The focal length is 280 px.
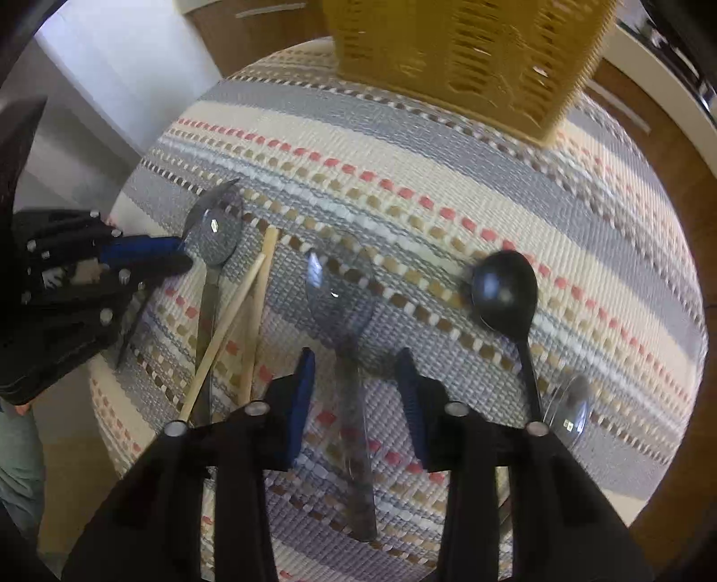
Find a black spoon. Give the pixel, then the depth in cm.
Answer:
[506, 291], 13.0 cm

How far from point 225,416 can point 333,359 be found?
0.256ft

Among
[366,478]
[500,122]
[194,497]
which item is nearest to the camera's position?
[194,497]

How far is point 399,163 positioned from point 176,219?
16.9 cm

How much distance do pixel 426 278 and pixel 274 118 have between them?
0.567ft

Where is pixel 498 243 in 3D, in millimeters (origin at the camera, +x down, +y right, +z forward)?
(-28, 82, 144)

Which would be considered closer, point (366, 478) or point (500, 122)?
point (366, 478)

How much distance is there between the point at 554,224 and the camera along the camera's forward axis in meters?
0.14

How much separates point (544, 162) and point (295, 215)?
0.598 ft

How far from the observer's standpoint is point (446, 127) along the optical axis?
6.47 inches

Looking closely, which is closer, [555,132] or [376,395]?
[376,395]

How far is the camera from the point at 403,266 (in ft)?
0.48

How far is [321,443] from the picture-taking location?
0.435 feet

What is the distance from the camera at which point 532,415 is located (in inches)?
4.80

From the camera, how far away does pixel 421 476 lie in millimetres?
123

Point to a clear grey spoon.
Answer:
(340,291)

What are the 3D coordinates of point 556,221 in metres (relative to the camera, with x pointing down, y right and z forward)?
(-0.046, 0.130, 0.142)

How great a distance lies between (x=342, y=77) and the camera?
7.12 inches

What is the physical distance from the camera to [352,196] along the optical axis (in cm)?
16.0
